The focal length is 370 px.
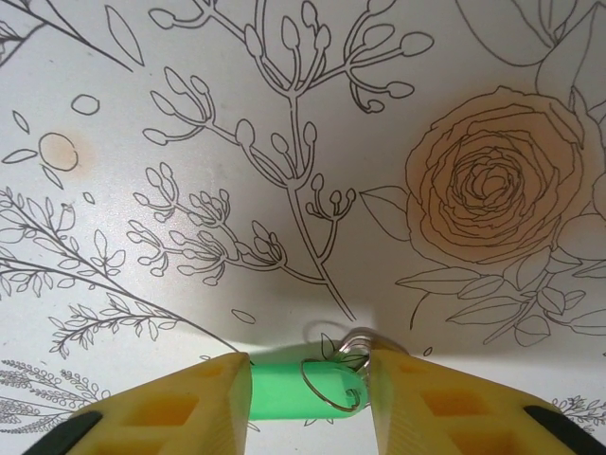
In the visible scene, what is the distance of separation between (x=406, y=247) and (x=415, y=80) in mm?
37

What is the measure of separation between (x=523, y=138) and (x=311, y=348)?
0.07 meters

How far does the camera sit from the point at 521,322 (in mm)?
93

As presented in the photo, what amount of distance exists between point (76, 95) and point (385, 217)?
72mm

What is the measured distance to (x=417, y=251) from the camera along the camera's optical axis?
0.285ft

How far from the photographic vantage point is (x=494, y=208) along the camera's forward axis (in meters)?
0.08

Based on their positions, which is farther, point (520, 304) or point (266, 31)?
point (520, 304)

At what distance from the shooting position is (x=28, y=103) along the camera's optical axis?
0.261ft

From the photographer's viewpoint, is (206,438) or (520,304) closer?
(206,438)

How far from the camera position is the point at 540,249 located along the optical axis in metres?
0.08

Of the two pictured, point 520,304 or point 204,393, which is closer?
point 204,393

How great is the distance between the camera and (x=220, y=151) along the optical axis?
0.08 metres

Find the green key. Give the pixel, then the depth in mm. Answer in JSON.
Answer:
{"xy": [289, 393], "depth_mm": 102}

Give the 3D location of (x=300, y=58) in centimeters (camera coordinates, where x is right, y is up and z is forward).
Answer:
(-0.1, 3.3, 7.2)

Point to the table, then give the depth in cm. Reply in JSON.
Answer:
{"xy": [142, 114], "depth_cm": 7.9}

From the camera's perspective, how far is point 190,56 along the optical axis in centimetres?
7.3

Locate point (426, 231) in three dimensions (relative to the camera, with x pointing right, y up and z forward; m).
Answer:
(0.028, -0.001, 0.085)

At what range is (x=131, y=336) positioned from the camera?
0.344ft

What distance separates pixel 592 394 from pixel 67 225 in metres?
0.15
